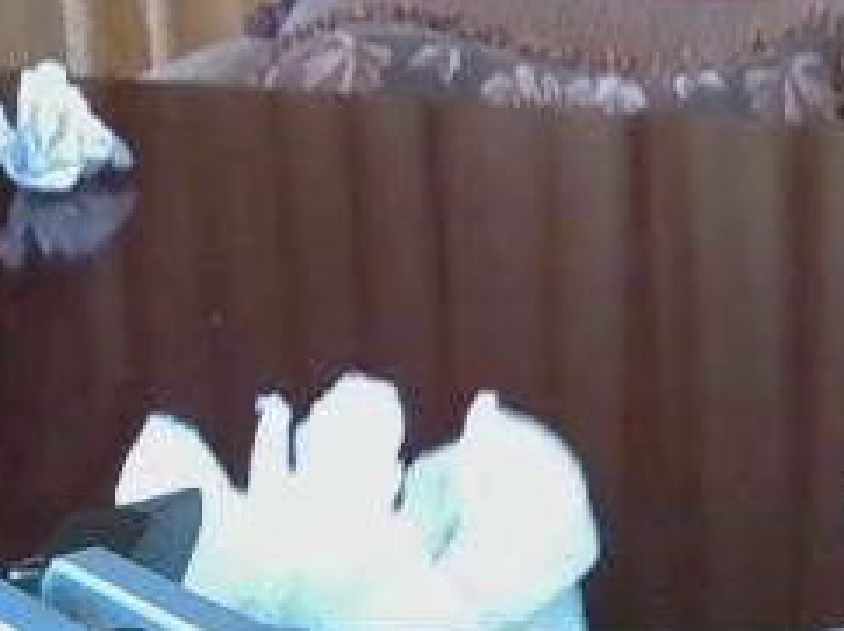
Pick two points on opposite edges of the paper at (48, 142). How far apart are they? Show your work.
Real size ≈ 3.7 cm
Edges: (8, 175), (89, 109)
Size in pixels = √((89 - 8)² + (175 - 109)²) = 104 px
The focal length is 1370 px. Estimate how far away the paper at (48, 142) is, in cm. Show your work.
Distance from the camera = focal length · real size / size in pixels = 1370 · 3.7 / 104 = 48.7 cm
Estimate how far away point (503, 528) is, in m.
0.217
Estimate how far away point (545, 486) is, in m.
0.223
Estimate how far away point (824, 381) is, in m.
0.313
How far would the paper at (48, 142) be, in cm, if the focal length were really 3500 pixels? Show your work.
Distance from the camera = focal length · real size / size in pixels = 3500 · 3.7 / 104 = 124.5 cm
